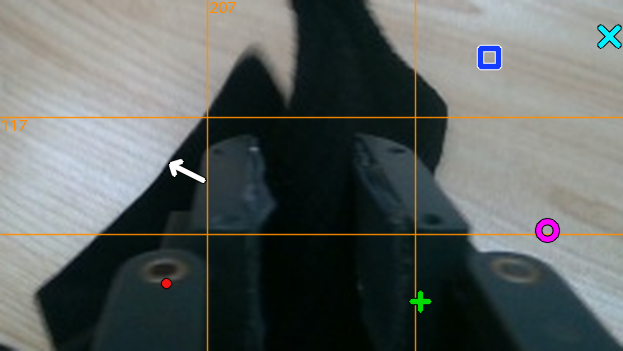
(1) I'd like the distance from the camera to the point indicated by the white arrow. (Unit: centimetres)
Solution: Approximately 15.3 centimeters
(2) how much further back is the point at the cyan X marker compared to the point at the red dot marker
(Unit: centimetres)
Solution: Approximately 11.9 centimeters
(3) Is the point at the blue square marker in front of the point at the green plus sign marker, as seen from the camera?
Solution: No
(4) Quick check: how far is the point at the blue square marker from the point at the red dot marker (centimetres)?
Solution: Approximately 14.3 centimeters
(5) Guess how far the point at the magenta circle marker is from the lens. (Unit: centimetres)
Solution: Approximately 16.1 centimeters
